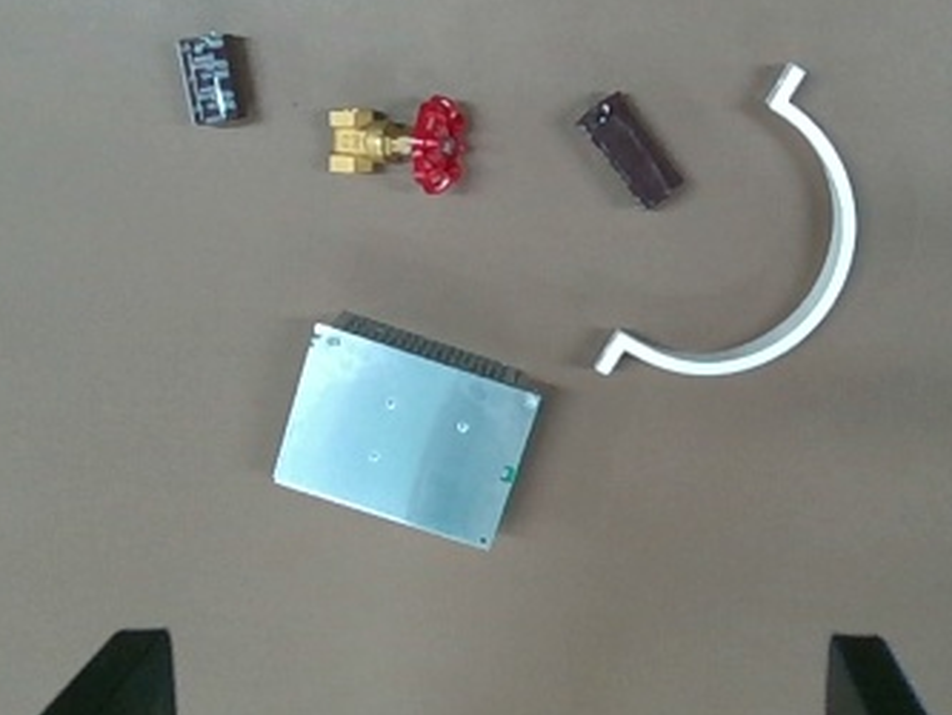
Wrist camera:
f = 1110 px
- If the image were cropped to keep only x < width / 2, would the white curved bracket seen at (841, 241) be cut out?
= yes
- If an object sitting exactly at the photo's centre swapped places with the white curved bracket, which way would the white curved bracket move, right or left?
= left
